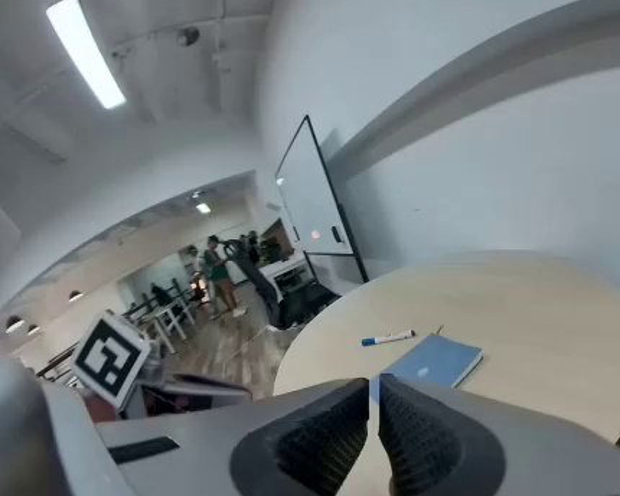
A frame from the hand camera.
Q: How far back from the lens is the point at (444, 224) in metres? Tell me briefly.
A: Somewhere near 1.05 m.
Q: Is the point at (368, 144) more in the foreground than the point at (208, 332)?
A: yes
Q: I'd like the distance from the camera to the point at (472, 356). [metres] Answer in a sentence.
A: I'd estimate 0.35 m.
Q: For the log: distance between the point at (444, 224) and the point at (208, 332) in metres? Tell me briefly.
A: Just about 4.47 m.
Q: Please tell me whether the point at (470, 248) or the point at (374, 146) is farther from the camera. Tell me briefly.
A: The point at (374, 146).
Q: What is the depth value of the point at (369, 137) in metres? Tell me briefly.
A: Approximately 1.36 m.
